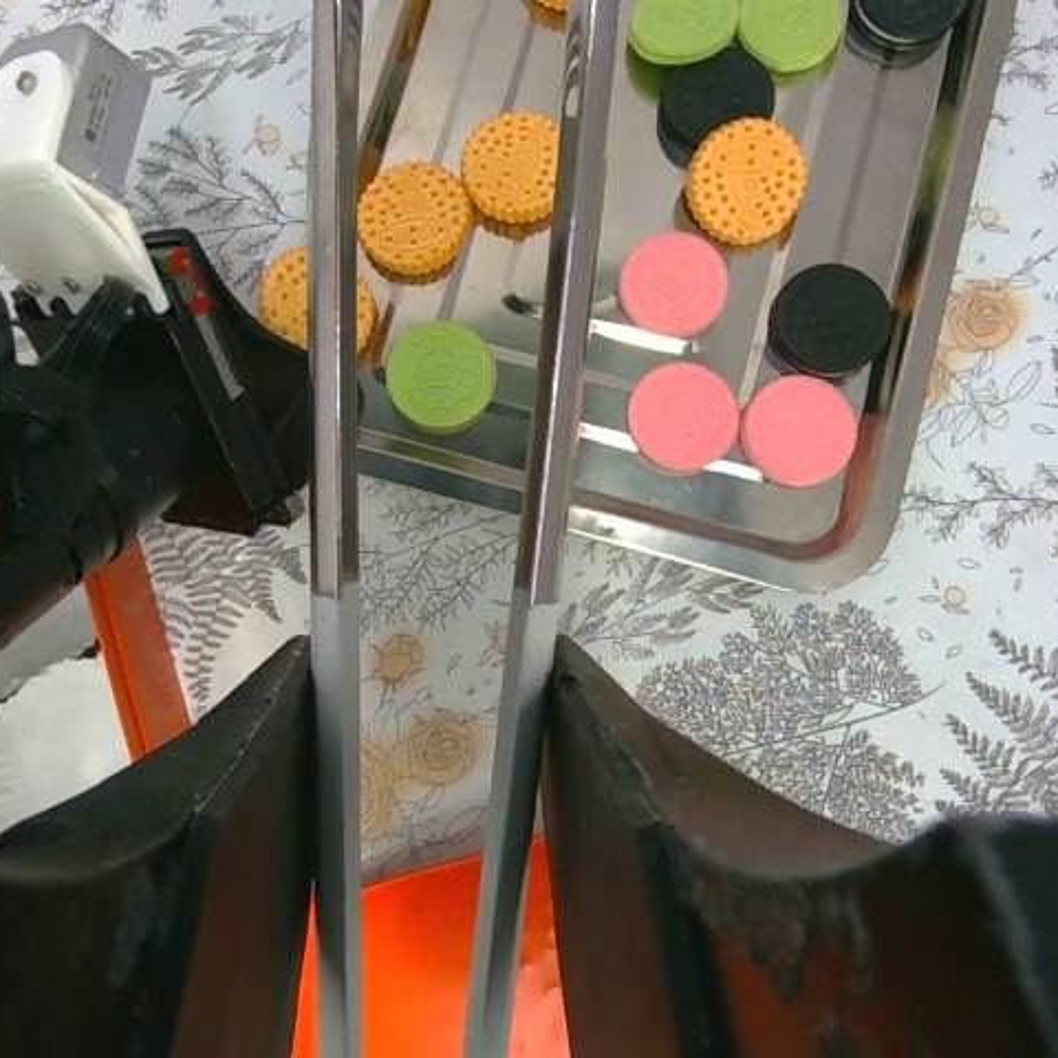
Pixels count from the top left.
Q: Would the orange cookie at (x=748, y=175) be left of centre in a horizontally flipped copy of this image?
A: yes
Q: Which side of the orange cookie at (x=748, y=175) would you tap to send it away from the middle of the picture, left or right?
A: left
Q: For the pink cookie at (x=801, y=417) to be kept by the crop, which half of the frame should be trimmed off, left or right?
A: left
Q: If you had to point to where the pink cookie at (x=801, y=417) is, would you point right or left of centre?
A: right
